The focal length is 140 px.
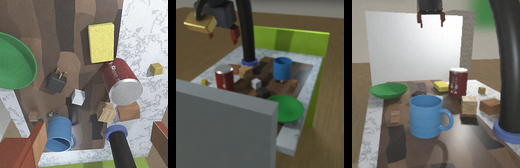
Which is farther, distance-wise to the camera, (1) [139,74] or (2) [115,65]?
(1) [139,74]

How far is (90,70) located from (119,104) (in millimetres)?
126

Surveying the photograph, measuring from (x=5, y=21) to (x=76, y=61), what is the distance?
0.180 meters

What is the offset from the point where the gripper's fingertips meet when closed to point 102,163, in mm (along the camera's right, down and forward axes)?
(90, 392, 632)

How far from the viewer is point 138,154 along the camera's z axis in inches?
26.35

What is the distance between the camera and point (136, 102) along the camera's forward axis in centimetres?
45.5

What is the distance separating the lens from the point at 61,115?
47.7 centimetres

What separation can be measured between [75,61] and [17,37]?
0.486 ft

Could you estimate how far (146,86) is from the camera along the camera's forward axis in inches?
16.87

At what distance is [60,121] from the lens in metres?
0.463

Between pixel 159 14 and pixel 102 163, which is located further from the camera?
pixel 102 163

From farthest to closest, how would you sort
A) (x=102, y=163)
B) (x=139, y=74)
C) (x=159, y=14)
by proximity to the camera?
(x=102, y=163)
(x=139, y=74)
(x=159, y=14)

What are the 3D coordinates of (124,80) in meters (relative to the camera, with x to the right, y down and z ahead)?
(0.081, -0.008, 0.277)

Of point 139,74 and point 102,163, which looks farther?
point 102,163

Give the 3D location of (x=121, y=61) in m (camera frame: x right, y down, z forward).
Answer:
(0.093, -0.056, 0.342)

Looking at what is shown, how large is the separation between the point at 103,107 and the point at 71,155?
13.99 inches

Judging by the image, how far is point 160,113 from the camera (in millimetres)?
504

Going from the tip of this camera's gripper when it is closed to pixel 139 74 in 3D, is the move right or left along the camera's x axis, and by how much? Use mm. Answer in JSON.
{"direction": "right", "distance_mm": 152}

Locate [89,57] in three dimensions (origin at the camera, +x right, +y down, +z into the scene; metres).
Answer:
(0.014, -0.069, 0.360)

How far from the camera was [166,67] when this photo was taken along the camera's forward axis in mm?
393

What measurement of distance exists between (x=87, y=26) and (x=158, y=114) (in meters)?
0.413

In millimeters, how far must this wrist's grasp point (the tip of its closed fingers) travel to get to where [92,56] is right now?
246

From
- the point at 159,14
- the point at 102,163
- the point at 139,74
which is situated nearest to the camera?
the point at 159,14

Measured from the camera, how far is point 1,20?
11.70 inches

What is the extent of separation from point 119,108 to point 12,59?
0.346 meters

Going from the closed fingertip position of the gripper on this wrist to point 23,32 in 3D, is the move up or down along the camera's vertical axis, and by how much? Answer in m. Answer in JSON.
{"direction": "up", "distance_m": 0.155}

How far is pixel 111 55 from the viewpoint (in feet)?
1.083
